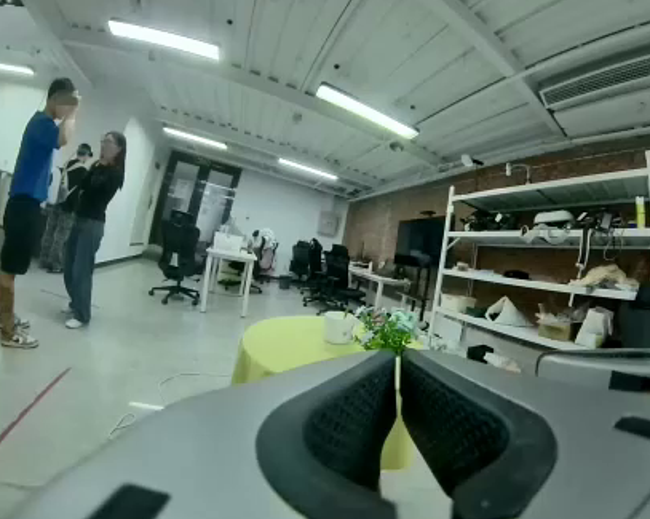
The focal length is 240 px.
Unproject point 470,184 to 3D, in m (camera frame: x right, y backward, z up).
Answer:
(2.280, -3.277, 1.202)

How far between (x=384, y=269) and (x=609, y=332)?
3.620m

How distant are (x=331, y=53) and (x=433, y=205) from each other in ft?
9.964

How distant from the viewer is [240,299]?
4.453 meters

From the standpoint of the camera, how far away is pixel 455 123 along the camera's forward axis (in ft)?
8.996

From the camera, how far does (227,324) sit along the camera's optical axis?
10.254 ft

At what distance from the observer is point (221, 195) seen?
20.832 ft

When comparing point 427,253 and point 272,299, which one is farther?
point 272,299

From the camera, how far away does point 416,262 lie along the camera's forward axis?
3.638m

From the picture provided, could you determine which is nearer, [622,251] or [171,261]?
[622,251]

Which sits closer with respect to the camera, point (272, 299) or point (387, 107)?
point (387, 107)

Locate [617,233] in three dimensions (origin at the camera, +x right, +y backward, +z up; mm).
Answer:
(2034, -926, 124)

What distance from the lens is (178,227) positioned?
3.065 metres

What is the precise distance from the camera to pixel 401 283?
3964 millimetres

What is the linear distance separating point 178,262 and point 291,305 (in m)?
2.167

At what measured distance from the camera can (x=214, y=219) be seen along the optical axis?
6.383 m

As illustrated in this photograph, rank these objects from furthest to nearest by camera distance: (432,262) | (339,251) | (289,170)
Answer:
1. (289,170)
2. (339,251)
3. (432,262)

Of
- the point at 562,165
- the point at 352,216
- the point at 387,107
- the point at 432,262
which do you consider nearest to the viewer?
the point at 562,165

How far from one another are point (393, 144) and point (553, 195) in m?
2.239

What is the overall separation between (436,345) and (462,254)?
148.5 cm

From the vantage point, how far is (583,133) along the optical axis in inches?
57.00

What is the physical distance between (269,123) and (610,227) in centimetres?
517.3

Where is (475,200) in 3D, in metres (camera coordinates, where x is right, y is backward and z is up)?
(1.778, -2.476, 0.705)
